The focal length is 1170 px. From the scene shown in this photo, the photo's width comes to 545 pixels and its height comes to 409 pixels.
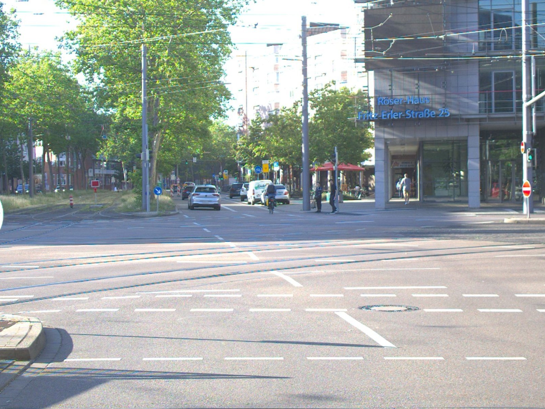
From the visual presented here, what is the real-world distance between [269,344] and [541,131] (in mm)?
48958

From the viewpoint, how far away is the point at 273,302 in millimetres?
15384

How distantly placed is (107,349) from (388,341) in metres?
2.79

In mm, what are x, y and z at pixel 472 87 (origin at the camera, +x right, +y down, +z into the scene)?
(10775, -6268, 62973)

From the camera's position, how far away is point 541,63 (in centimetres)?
5835

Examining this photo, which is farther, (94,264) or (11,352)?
(94,264)

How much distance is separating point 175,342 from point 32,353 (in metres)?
1.78

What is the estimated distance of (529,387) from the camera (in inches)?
354

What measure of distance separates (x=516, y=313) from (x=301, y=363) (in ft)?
15.4

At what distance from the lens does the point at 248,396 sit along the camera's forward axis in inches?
337

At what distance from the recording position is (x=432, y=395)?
28.0 feet

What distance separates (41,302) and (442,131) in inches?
1954

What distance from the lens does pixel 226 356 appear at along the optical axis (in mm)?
10495

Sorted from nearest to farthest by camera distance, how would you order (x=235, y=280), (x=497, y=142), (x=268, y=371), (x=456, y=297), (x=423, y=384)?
(x=423, y=384) < (x=268, y=371) < (x=456, y=297) < (x=235, y=280) < (x=497, y=142)

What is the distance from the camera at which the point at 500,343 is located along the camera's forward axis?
37.5ft

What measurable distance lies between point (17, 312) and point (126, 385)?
5944 mm

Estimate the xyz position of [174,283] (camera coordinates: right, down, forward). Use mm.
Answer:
(-1554, 1249, 18595)

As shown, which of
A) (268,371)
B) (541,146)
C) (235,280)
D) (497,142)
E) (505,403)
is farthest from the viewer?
(497,142)

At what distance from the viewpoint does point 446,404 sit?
8.27 m

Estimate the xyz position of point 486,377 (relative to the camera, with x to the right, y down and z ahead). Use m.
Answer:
(1.73, 1.39, 9.48)

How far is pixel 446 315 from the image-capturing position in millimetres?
13819

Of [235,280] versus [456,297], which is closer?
[456,297]

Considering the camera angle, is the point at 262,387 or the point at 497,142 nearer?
the point at 262,387
